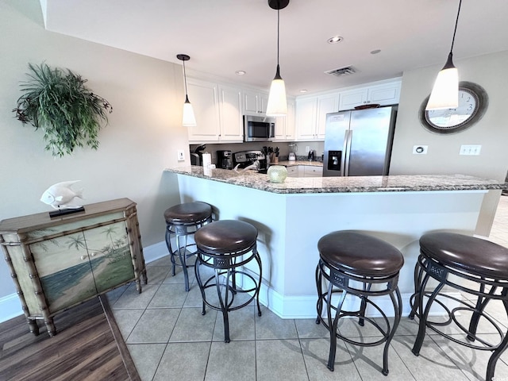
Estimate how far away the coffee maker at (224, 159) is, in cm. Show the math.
Edges: (224, 150), (224, 169)
True size ≈ 31.7 cm
Apparent size = 169 - 150 = 19 px
Focal length ≈ 200 px
Distance from the camera = focal length × true size / apparent size = 200 × 31.7 / 19 = 333.7 cm
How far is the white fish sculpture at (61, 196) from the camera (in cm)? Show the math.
Edges: (40, 200), (81, 191)
True size ≈ 30.9 cm
Apparent size = √((81 - 40)² + (200 - 191)²) = 42 px
Distance from the camera = focal length × true size / apparent size = 200 × 30.9 / 42 = 147.1 cm
